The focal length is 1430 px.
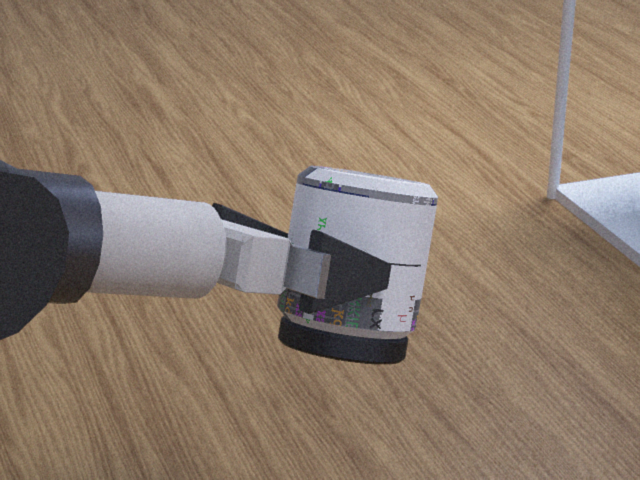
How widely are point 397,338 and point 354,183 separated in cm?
9.4

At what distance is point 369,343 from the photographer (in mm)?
796

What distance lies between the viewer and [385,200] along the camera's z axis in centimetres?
78.4

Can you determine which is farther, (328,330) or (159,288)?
(328,330)

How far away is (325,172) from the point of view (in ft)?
2.615

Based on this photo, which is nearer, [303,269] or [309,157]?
[303,269]

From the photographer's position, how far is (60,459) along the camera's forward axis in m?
1.100

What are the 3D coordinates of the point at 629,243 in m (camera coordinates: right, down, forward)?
(0.307, 0.003, 1.418)

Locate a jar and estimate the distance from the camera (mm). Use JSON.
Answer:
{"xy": [377, 231], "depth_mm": 785}

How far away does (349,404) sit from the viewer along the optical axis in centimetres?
117.3

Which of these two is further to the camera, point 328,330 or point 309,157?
point 309,157

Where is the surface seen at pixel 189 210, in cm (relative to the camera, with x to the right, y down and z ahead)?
(-6.8, -1.5, 73.9)

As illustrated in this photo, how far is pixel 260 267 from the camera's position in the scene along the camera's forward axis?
0.739 m

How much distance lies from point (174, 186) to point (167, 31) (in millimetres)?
554

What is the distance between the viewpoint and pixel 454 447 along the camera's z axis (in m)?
1.119

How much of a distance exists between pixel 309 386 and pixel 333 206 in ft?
1.424

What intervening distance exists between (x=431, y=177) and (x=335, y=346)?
32.26 inches

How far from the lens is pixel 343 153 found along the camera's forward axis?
5.429 ft
